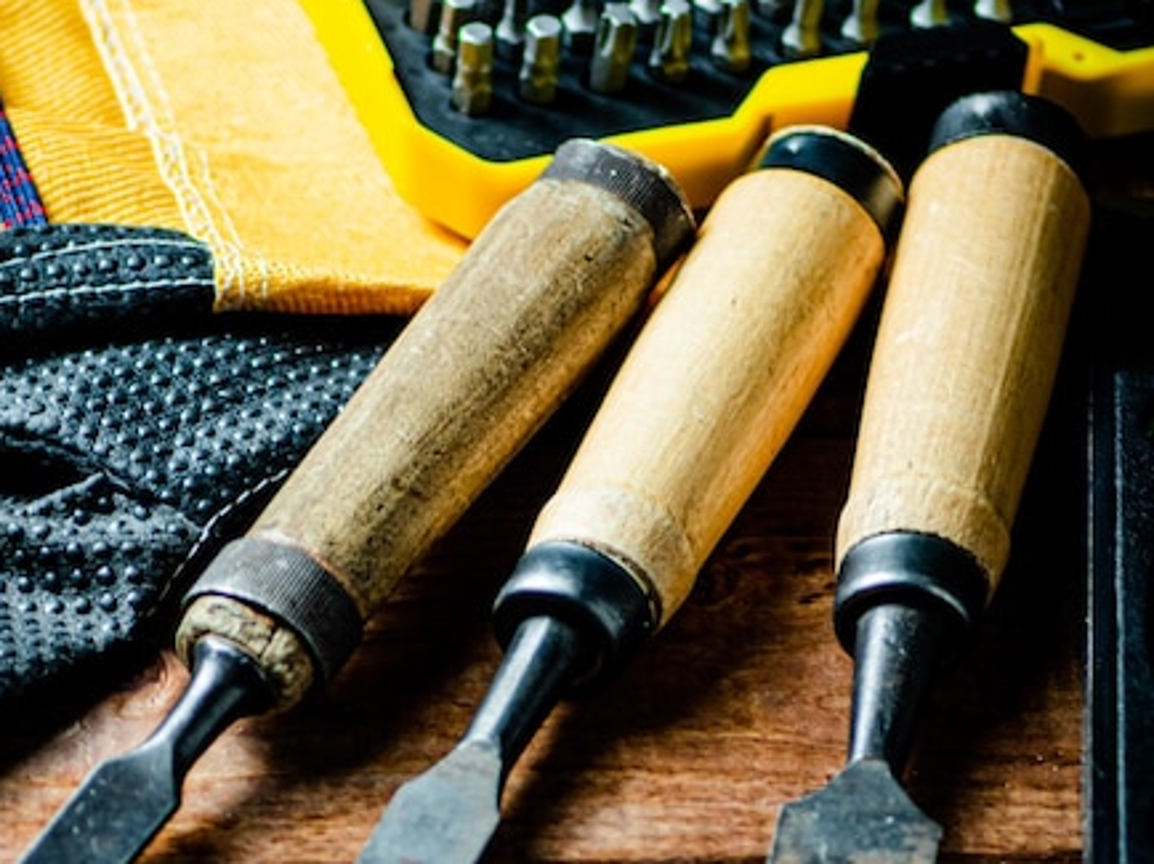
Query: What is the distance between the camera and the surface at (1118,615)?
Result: Roughly 546 mm
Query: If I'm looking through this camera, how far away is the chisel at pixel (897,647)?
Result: Roughly 534 mm
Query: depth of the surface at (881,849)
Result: Roughly 514 mm
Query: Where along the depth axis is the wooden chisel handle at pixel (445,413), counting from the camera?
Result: Roughly 557 mm
